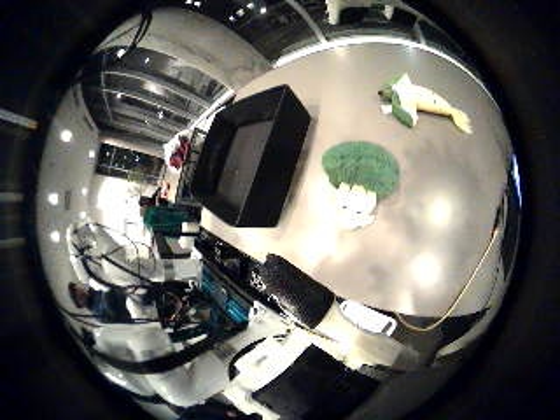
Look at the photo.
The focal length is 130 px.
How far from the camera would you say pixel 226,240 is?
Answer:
Around 52.1 cm.
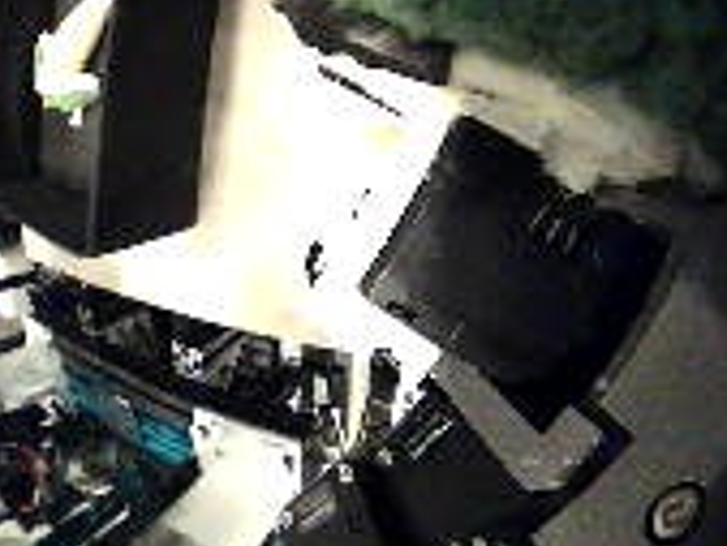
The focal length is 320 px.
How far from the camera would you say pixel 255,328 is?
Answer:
Around 36.2 cm.
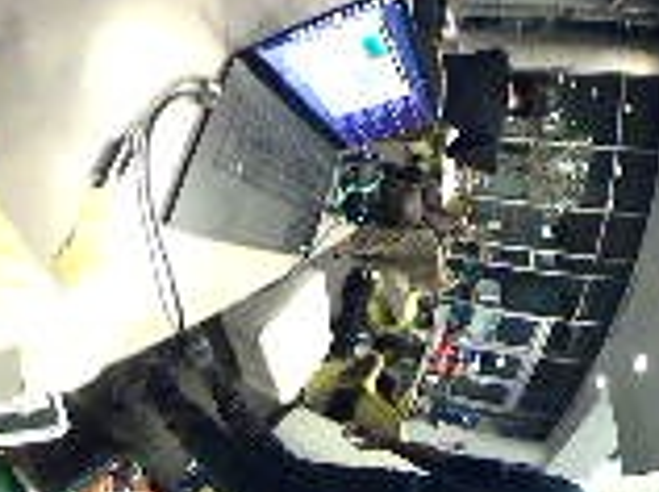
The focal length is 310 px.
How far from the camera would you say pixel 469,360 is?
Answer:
Around 595.5 cm.
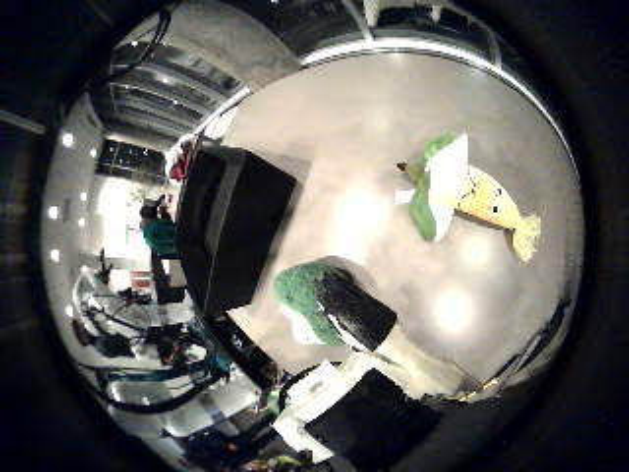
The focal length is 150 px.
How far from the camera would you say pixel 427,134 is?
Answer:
Around 18.8 cm.
